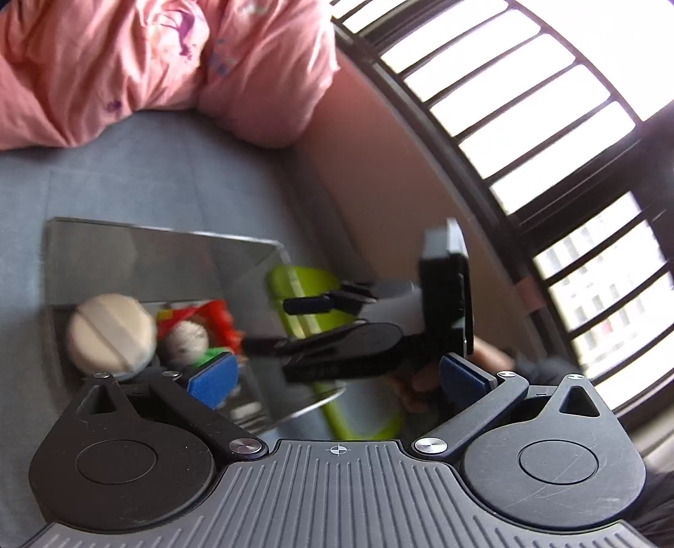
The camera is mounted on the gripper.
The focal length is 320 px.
Q: How much greater is the camera distance to point (338, 247) than to point (179, 184) in cm? Roughly is fine.
A: 24 cm
Q: Depth to point (242, 169), please. In cm, please. Roughly is fine.
A: 68 cm
Q: So how far is point (179, 184) from point (338, 247) in cm? Roughly is fine.
A: 38 cm
Q: what depth is point (536, 285) at
In cm, please. Roughly is fine.
A: 59 cm
Q: Is point (204, 342) nearer the camera than point (519, 163), or is it the reverse?
A: Point (204, 342)
Q: From the camera, how far is point (358, 22) in cm? Roughly is fine.
A: 80 cm
